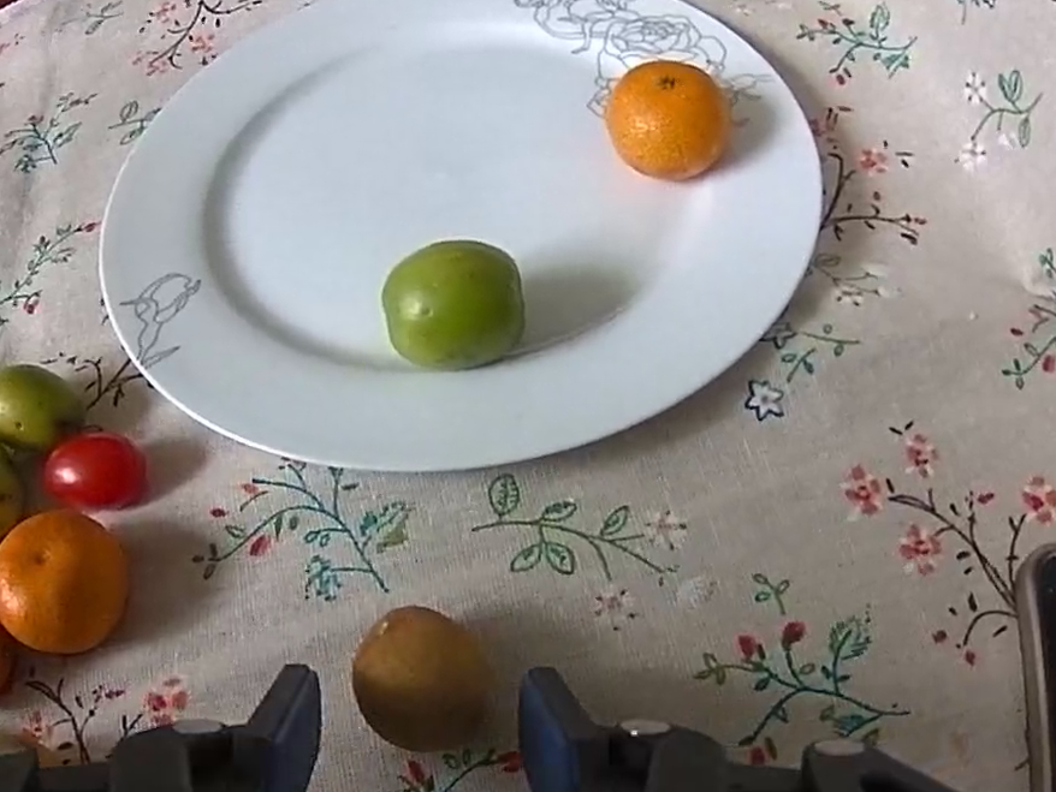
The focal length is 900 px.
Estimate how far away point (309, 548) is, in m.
0.203
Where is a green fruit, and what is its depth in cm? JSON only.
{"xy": [456, 307], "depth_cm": 19.3}
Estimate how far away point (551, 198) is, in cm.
23.7
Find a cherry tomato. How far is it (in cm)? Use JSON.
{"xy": [95, 469], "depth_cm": 20.9}
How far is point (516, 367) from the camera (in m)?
0.206
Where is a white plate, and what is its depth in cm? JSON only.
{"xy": [409, 111], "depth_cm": 26.6}
